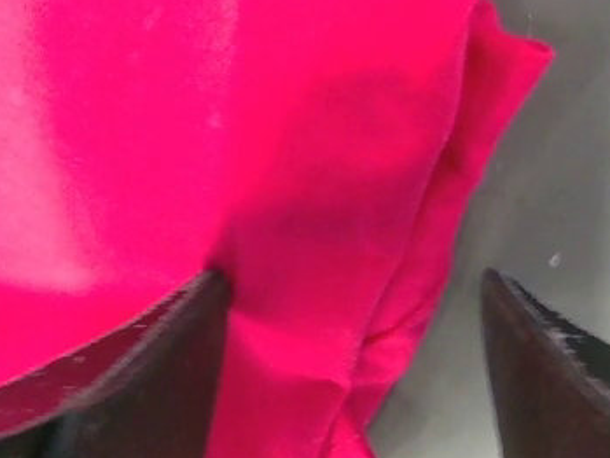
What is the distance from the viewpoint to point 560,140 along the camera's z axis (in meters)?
0.134

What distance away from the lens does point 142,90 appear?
0.132 m

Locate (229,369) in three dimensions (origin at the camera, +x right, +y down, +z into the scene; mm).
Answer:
(-15, 28, 142)

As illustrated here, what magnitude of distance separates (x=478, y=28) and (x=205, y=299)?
2.71 inches

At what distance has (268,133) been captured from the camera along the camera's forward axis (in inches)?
4.94

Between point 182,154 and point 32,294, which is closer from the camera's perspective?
point 182,154

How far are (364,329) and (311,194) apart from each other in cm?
3.2

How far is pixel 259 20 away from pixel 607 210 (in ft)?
0.261

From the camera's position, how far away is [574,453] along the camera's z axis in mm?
84

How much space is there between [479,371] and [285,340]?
0.048 metres

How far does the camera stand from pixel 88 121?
0.447 feet

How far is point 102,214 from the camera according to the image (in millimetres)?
143

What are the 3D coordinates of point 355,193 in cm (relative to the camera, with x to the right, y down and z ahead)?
(0.9, -0.7, 12.5)

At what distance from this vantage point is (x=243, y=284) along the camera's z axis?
139mm

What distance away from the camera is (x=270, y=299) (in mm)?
138

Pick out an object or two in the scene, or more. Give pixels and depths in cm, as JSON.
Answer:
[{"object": "shirt", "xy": [404, 238], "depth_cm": 13.0}]

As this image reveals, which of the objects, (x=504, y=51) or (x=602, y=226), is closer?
(x=504, y=51)
